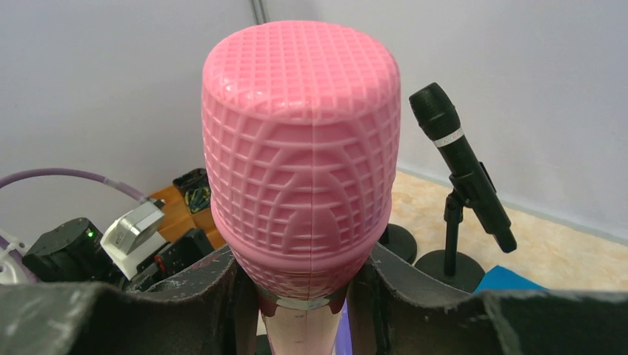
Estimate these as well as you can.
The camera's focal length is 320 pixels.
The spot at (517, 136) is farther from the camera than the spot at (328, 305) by 486 mm.
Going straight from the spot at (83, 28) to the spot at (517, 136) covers 856 mm.
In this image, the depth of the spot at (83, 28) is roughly 623 mm.
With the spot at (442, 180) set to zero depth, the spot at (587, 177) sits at -196 mm.
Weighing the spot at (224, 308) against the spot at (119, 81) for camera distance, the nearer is the spot at (224, 308).
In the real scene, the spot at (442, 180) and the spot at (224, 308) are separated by 727 mm, point to point.
